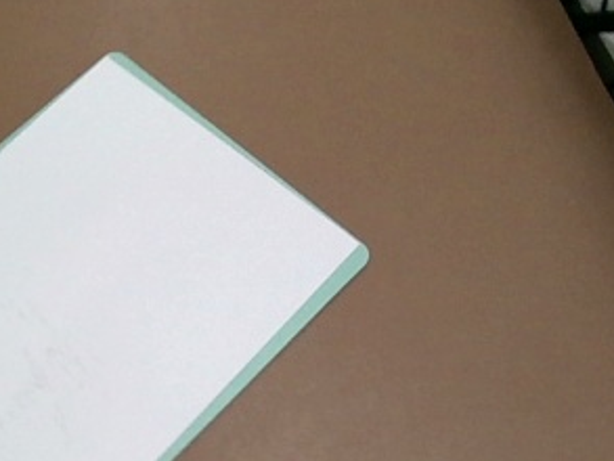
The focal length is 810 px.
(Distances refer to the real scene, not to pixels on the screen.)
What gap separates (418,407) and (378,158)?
0.157 m

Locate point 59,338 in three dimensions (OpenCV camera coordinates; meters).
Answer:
(-0.140, 0.061, 0.443)

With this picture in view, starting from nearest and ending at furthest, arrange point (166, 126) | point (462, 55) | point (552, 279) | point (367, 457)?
point (367, 457)
point (552, 279)
point (166, 126)
point (462, 55)

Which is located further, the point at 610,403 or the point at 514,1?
the point at 514,1

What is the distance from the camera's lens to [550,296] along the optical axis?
0.473m

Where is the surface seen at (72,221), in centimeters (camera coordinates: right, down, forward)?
(-14.1, -0.6, 47.9)

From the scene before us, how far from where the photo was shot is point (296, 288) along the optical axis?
46.6cm

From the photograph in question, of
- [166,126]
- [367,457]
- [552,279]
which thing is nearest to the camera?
[367,457]

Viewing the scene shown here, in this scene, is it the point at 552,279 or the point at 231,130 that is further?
the point at 231,130

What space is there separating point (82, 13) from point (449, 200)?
0.275m

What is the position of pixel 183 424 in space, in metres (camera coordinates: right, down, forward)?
(-0.066, 0.104, 0.425)

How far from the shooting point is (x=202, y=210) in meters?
0.486

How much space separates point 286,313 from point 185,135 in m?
0.135

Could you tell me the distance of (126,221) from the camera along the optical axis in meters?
0.481

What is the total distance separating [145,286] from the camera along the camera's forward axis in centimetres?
46.1

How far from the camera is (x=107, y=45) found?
544 mm

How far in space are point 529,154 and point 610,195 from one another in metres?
0.053

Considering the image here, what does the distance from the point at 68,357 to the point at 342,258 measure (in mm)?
167

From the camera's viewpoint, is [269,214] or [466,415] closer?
[466,415]

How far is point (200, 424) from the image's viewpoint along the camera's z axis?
1.395 feet

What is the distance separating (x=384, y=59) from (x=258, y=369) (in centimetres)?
22.4

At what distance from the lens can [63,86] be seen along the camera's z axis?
0.527 metres

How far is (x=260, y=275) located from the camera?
469 mm
